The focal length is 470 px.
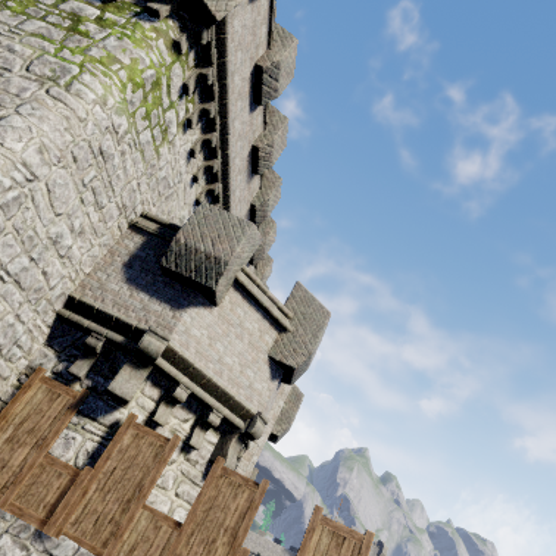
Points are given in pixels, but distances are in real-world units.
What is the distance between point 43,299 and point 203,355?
10.8 ft

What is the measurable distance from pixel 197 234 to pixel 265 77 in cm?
546

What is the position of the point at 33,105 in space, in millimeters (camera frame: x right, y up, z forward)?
(-3944, 2845, 7894)

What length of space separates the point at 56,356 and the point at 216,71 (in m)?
7.25

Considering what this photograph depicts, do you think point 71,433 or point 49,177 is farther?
point 71,433

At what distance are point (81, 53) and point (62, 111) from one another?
4.59ft

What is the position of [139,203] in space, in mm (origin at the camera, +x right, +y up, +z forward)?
(-3165, 1765, 11140)

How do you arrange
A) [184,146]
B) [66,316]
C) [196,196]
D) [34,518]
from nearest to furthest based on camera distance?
[34,518] < [66,316] < [184,146] < [196,196]

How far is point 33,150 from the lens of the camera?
7.73 m

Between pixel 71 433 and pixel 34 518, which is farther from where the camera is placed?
pixel 71 433

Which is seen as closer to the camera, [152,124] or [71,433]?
[71,433]

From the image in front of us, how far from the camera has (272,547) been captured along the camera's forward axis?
3143 inches

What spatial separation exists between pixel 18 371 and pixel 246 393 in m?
4.63

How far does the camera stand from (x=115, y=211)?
34.1ft

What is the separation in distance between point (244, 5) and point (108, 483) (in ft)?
34.1

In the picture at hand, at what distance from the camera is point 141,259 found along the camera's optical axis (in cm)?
1080

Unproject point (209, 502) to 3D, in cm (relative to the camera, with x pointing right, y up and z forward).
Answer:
(-118, -399, 888)

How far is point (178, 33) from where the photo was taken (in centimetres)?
973

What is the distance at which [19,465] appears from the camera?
905 cm

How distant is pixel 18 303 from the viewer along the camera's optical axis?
889 cm

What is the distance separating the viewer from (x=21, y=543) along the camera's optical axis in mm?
8483

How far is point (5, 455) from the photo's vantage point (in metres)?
9.12

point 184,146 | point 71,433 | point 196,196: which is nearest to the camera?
point 71,433
